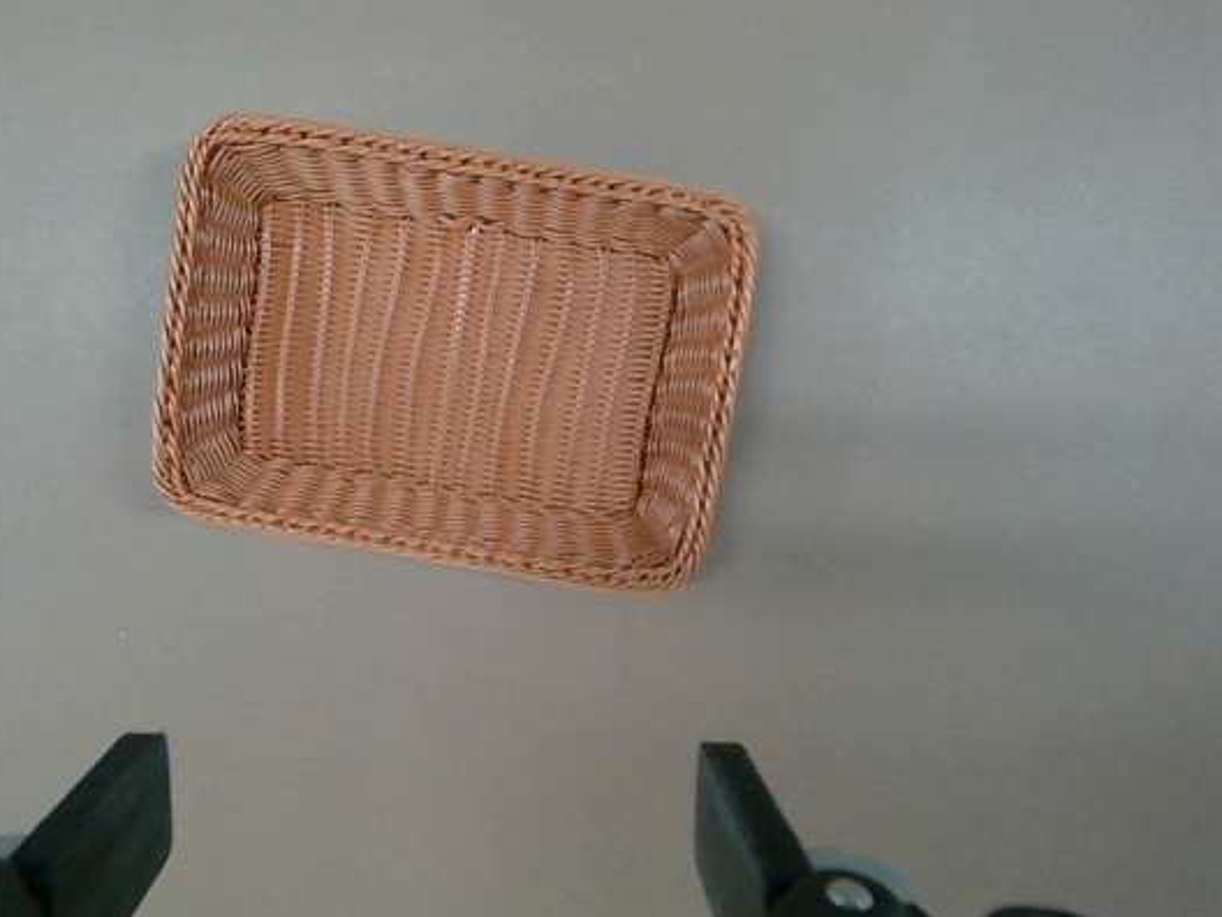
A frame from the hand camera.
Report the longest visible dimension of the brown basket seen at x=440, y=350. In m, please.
0.346 metres
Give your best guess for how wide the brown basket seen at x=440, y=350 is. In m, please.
0.244 metres
